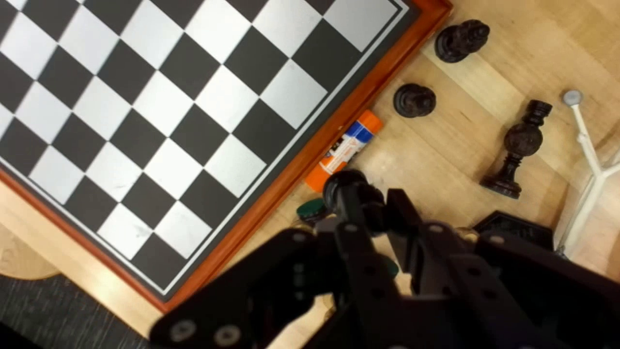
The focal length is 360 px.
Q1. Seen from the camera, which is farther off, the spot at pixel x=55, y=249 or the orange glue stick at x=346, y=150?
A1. I think the spot at pixel x=55, y=249.

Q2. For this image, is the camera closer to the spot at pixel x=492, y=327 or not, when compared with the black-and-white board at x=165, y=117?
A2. yes

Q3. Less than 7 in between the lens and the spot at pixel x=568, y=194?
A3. no

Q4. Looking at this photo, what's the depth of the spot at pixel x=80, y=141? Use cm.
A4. Maybe 31.8 cm.

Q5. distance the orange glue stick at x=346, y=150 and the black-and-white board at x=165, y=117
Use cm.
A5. Around 15.7 cm, point to point.

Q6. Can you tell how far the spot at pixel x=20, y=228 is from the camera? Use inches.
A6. Estimated at 13.8 in.

